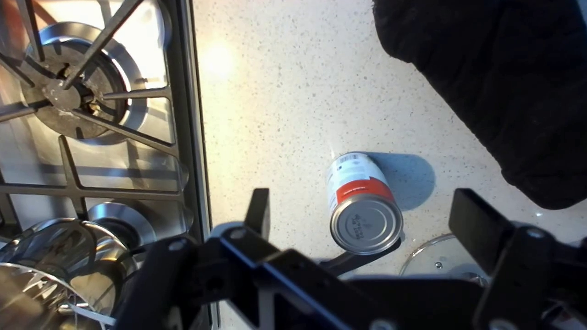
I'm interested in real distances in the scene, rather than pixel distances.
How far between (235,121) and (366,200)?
0.193 m

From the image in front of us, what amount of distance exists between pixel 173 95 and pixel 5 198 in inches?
12.09

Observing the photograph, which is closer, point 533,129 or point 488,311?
point 488,311

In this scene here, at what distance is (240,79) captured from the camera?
402mm

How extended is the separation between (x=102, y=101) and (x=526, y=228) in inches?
17.43

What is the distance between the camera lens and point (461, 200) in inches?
5.95

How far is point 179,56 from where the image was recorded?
364 mm

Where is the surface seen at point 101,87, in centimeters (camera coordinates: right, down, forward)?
(-23.2, -9.4, 40.1)

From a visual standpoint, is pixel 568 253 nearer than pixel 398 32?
Yes

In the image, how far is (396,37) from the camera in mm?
349

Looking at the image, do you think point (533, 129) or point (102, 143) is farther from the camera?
point (102, 143)

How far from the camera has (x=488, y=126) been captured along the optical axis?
0.381 m

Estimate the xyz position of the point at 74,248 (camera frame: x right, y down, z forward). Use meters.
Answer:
(-0.273, 0.101, 0.414)

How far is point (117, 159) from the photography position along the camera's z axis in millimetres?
482

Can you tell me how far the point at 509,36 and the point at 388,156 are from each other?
0.180 metres

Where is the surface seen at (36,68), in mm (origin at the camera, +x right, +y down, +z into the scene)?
(-305, -115, 396)

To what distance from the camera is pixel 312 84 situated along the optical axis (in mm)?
401

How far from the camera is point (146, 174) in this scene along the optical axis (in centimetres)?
49.0

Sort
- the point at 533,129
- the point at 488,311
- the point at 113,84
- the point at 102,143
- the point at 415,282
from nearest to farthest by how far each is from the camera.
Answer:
the point at 488,311
the point at 415,282
the point at 533,129
the point at 113,84
the point at 102,143

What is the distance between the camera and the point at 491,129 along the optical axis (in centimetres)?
38.1

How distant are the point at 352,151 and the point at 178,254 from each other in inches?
13.77

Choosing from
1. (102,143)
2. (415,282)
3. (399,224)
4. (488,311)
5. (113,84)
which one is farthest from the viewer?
(102,143)

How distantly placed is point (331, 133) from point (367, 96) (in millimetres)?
61
